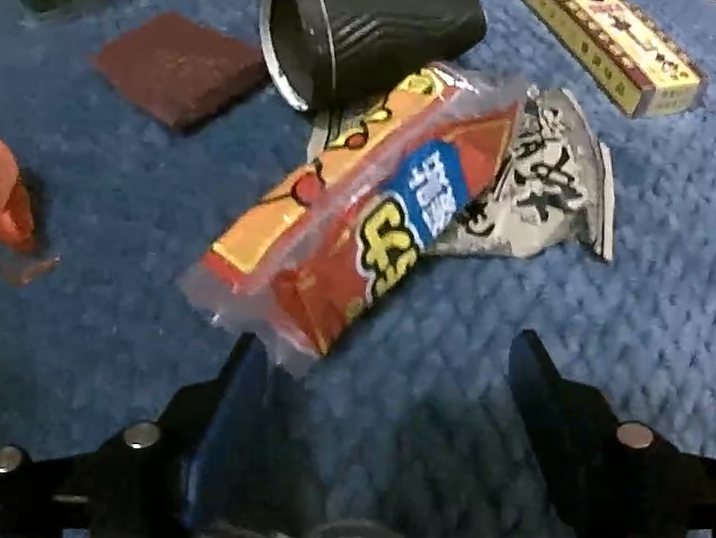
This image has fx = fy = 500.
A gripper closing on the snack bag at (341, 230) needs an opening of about 3.9 cm.
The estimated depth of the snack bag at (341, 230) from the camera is 12.1 cm.
